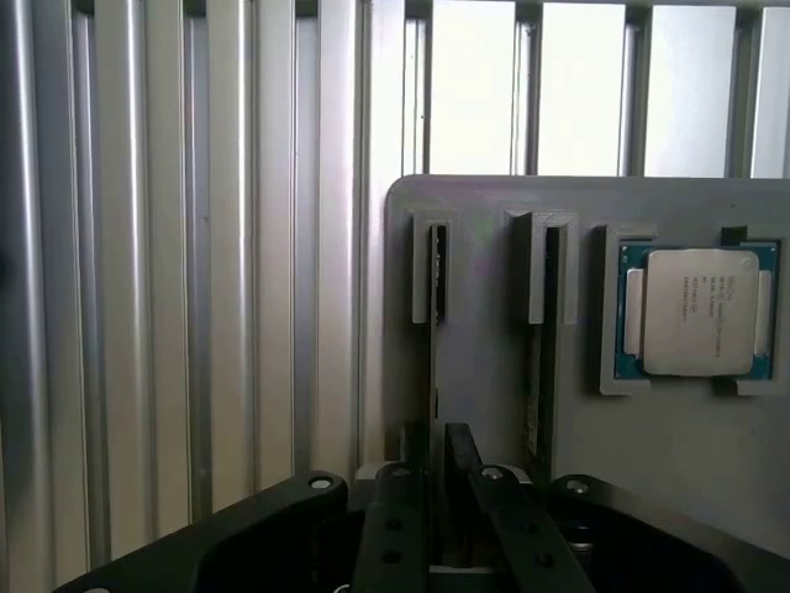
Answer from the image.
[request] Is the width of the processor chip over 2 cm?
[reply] yes
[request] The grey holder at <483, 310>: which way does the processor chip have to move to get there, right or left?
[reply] left
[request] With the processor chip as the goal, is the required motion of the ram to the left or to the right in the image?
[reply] right
